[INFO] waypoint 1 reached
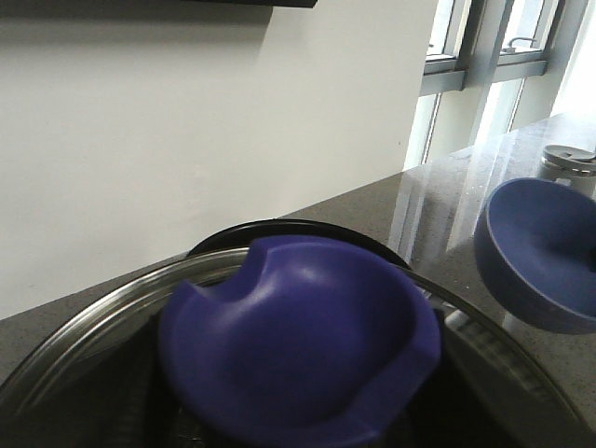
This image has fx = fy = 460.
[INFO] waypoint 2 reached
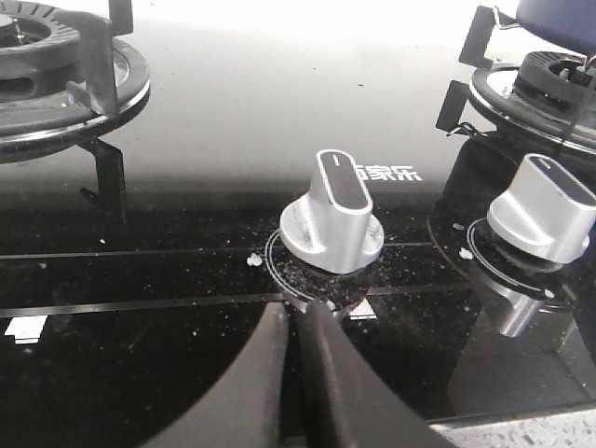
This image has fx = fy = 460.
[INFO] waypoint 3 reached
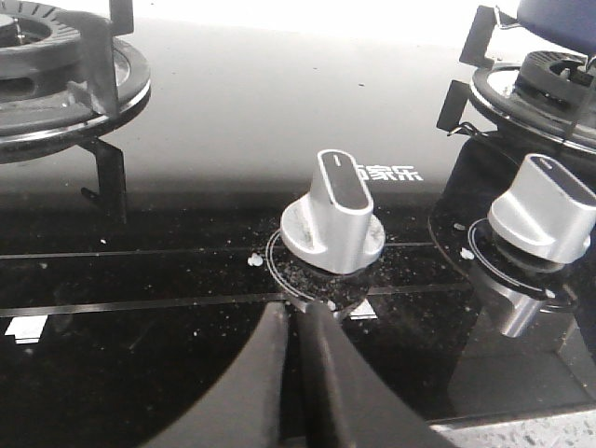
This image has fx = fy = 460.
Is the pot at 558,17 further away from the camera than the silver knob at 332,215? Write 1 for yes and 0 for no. 1
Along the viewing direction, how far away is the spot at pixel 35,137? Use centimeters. Estimated at 24.3 cm.
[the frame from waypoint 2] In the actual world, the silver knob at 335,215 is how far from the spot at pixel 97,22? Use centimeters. About 15.7 cm apart.
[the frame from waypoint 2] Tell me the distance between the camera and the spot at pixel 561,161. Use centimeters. Its depth is about 31.3 cm.
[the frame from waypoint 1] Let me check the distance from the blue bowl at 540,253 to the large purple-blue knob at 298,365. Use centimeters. Best guess: 40.2 cm.
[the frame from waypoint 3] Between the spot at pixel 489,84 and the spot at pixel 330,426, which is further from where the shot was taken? The spot at pixel 489,84 is further.
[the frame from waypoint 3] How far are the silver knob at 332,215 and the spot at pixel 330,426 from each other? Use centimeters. Roughly 10.4 cm.
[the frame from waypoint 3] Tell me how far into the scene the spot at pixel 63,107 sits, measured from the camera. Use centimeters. The spot at pixel 63,107 sits about 26.0 cm away.
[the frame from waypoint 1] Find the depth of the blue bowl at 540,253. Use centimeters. The camera is 43.4 cm from the blue bowl at 540,253.
